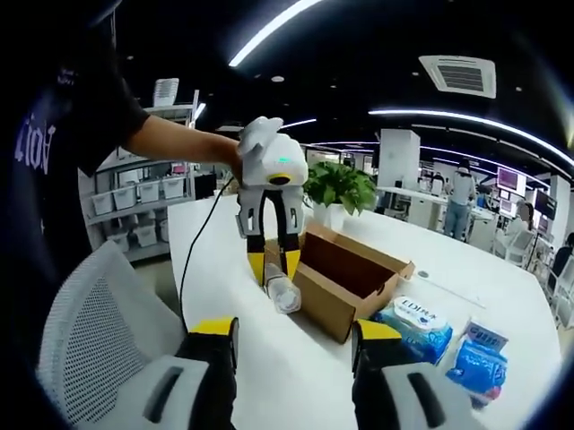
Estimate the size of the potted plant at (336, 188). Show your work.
True span ≈ 24.7 cm
Opposite edges: (319, 162), (353, 214)
Span in the image = √((353 - 319)² + (214 - 162)²) = 62 px
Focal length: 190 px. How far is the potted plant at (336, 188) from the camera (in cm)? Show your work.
Depth = focal length · true span / span in the image = 190 · 24.7 / 62 = 75.7 cm
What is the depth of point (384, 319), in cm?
27.3
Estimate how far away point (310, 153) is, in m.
5.952
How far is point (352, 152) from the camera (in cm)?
568.2
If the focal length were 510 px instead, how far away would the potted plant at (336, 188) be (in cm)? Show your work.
Depth = focal length · true span / span in the image = 510 · 24.7 / 62 = 203.2 cm
